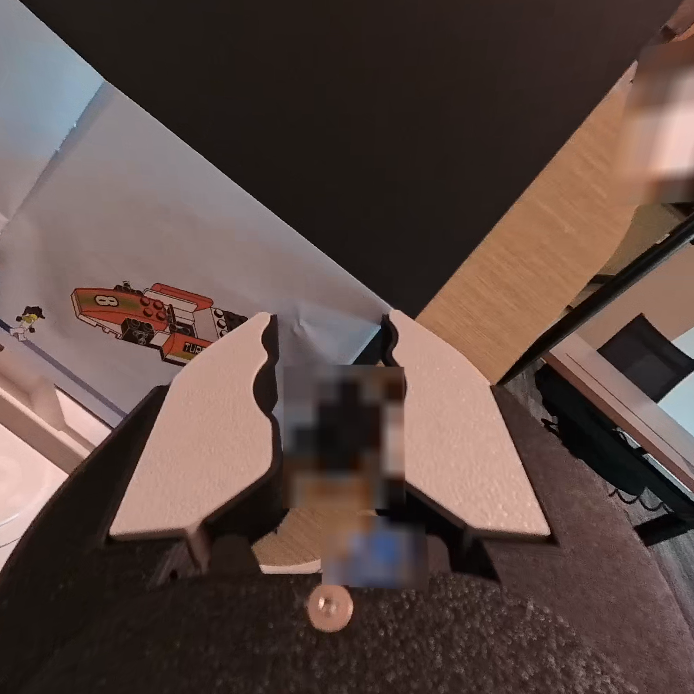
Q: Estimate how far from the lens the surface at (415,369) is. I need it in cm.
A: approx. 10.0cm
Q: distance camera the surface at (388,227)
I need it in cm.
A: approx. 13.6cm
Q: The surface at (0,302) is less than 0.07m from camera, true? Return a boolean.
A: false
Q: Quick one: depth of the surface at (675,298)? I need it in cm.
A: approx. 403.6cm
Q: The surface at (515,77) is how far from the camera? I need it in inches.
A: approx. 5.0in
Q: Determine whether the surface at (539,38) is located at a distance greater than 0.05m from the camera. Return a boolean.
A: true
